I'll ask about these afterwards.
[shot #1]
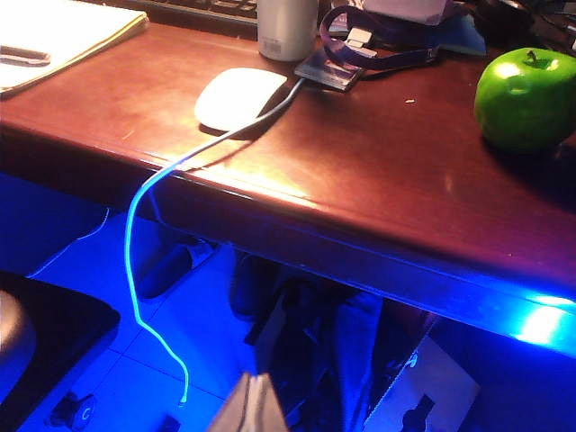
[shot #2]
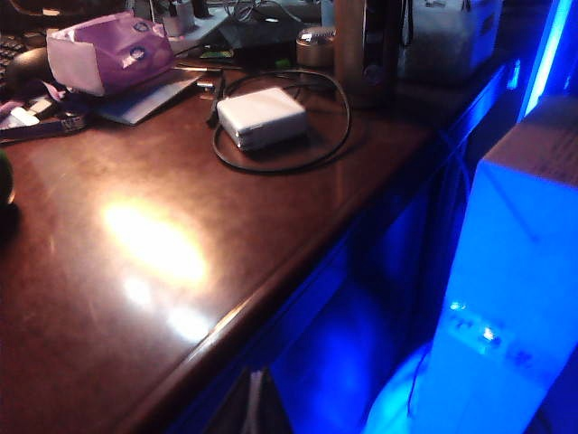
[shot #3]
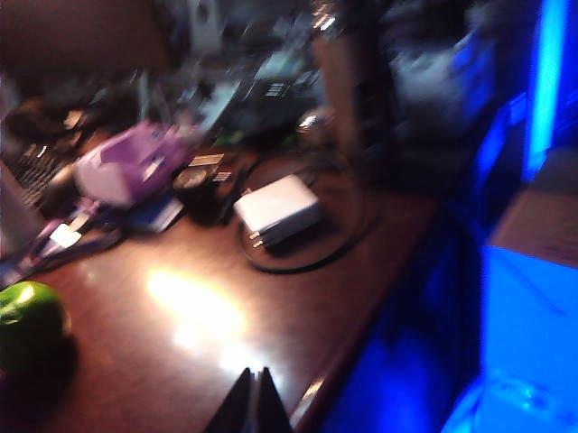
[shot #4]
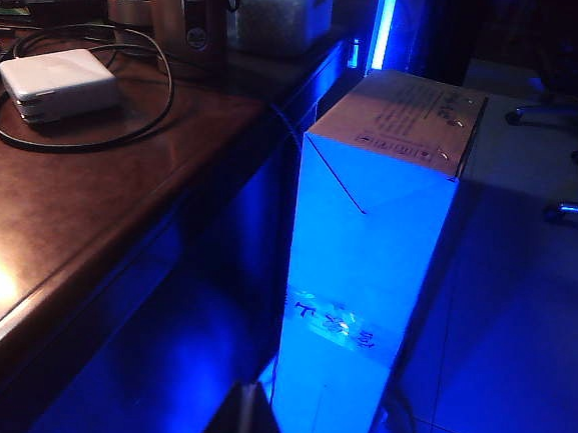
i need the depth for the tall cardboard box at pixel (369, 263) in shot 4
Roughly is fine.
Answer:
37 cm
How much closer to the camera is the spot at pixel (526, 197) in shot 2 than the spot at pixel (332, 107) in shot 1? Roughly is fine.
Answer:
8 cm
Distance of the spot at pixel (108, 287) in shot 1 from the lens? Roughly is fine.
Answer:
105 cm
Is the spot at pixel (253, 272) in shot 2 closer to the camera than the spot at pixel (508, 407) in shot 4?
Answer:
yes
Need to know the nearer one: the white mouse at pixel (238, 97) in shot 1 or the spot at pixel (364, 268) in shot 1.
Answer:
the spot at pixel (364, 268) in shot 1
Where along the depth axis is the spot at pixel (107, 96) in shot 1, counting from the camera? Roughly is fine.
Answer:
38 cm
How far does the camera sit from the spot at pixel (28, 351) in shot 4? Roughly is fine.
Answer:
22 cm
